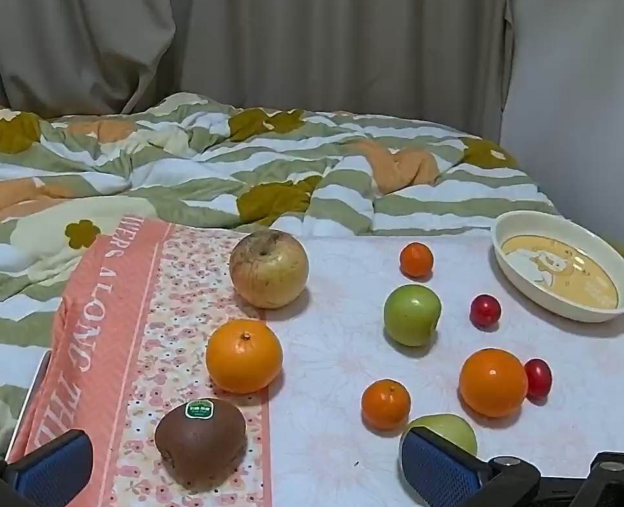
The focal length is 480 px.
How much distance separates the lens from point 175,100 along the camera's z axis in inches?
55.43

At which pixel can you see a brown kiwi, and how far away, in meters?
(201, 443), 0.283 meters

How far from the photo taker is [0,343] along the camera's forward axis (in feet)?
2.014

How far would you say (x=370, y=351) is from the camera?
1.348ft

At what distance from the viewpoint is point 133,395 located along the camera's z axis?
1.138 feet

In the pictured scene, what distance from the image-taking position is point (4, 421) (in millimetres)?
553

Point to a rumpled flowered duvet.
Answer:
[151,177]

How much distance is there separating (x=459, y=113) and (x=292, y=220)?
112.0 cm

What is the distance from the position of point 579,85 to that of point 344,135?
68.5 cm

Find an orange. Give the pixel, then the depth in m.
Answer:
[243, 356], 0.342 m

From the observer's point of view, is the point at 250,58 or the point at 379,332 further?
the point at 250,58

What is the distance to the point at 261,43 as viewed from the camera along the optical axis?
1486 mm

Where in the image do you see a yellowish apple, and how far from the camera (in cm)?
[269,268], 41.3 cm

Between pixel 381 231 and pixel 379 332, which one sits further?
pixel 381 231

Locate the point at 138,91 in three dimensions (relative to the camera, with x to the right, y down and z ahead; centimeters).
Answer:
(-51.7, -51.9, 138.1)

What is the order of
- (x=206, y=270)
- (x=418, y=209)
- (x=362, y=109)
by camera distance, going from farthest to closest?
(x=362, y=109) > (x=418, y=209) > (x=206, y=270)

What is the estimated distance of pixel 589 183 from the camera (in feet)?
3.789

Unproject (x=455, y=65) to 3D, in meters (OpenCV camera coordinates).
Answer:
(0.517, -0.677, 1.586)

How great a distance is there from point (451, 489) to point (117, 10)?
1473 mm

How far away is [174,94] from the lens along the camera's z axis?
150.2 centimetres

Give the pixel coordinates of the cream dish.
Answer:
(504, 251)

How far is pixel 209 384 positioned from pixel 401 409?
150 mm
